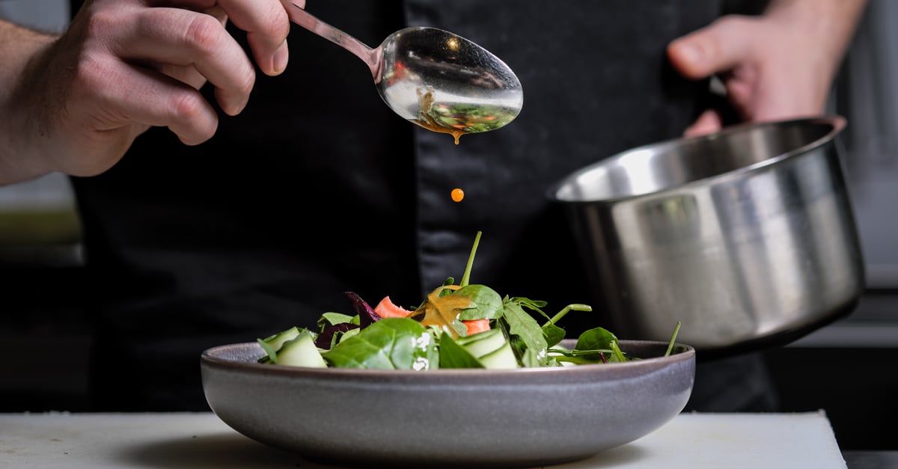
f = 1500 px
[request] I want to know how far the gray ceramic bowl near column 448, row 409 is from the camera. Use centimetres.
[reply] 59.7
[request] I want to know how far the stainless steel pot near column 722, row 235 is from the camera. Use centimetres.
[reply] 79.6
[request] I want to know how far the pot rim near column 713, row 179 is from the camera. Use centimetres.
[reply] 78.8
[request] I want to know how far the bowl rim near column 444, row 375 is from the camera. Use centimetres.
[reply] 59.5
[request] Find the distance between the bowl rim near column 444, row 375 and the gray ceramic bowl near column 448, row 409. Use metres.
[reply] 0.014
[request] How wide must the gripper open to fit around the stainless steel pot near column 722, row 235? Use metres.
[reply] 0.149
